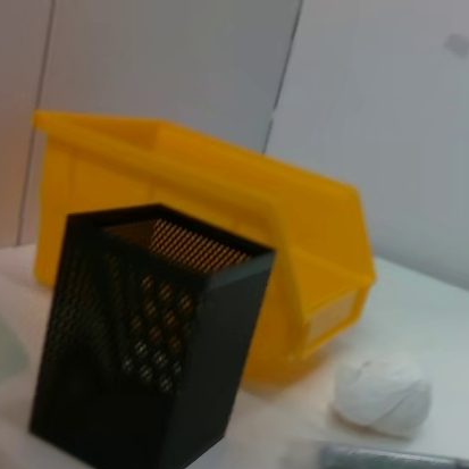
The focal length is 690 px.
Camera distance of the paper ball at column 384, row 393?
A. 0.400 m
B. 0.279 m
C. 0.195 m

A

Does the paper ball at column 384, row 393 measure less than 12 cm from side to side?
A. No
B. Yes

B

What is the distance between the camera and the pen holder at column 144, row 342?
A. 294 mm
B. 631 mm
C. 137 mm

A

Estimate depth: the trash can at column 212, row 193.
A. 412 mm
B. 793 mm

A

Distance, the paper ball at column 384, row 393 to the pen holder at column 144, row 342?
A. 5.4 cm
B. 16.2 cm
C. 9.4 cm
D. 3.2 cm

B

